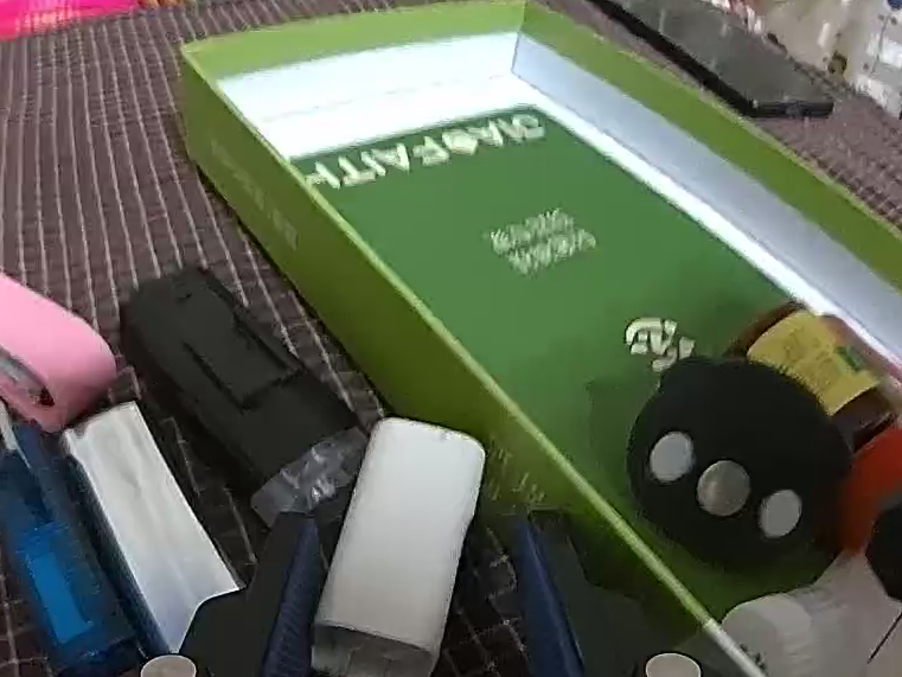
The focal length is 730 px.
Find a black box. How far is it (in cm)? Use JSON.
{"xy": [237, 388], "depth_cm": 13.9}
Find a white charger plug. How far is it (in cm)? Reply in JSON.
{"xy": [397, 548], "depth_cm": 11.0}
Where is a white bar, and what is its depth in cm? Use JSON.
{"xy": [148, 524], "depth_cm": 13.1}
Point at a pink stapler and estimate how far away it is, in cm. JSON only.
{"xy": [24, 346], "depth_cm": 13.8}
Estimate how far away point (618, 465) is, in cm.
15.7
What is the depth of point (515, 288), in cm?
19.3
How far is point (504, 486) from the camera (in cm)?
13.1
